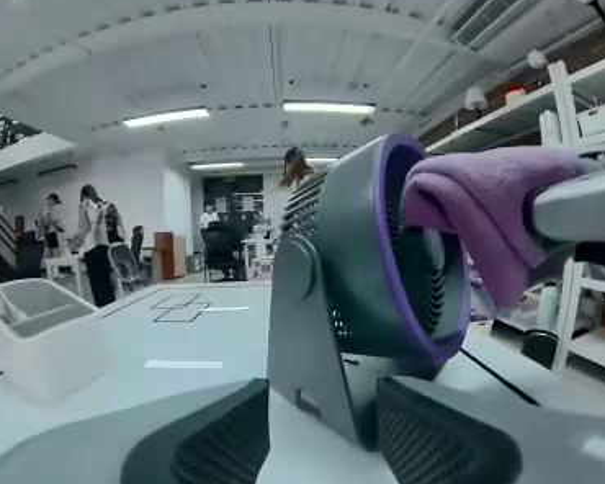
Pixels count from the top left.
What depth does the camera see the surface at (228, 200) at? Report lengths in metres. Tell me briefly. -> Looks like 5.06 metres.
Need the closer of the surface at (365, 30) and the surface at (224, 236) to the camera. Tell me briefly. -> The surface at (365, 30) is closer.
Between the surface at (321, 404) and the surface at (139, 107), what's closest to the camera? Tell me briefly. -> the surface at (321, 404)
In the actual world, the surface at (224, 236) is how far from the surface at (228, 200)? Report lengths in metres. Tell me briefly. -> Estimated: 1.27 metres.
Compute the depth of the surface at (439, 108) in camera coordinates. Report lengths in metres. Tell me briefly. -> It's 3.42 metres away.
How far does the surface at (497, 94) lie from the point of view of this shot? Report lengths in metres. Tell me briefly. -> That's 2.14 metres.
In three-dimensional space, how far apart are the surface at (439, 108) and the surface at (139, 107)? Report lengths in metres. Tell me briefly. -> Somewhere around 4.65 metres.
